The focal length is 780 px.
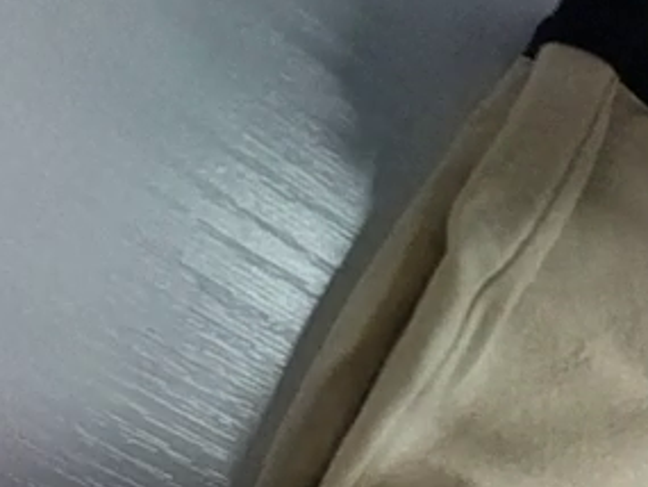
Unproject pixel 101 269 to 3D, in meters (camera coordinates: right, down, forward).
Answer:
(-0.028, 0.004, 0.095)

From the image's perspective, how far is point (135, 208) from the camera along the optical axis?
9.5 cm

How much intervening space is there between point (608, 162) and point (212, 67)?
0.060 m

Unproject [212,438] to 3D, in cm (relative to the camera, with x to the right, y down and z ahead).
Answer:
(-1.5, 2.6, 10.1)

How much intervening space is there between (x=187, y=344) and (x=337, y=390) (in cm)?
2.1

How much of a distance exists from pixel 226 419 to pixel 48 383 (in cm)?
2.4

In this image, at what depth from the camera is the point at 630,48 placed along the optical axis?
0.356 ft

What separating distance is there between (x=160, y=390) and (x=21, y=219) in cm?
2.8

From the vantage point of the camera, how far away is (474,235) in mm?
104

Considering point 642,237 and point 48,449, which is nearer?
point 48,449

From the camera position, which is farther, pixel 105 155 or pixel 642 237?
pixel 642 237

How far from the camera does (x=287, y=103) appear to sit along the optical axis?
4.00 inches

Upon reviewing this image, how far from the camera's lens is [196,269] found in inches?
3.89

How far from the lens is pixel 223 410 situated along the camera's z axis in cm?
10.2

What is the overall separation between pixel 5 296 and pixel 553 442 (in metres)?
0.080

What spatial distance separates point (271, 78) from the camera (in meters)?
0.100

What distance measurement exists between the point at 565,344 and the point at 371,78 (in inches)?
1.89

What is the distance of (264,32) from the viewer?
0.099 metres

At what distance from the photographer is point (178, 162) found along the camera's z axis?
3.82 inches

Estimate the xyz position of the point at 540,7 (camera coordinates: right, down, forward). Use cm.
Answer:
(3.4, -3.7, 11.5)
